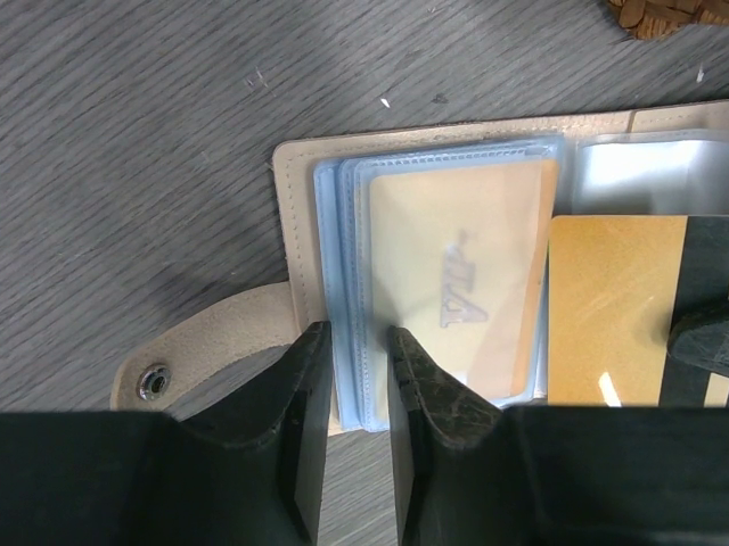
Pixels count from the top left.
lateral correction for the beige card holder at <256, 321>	left
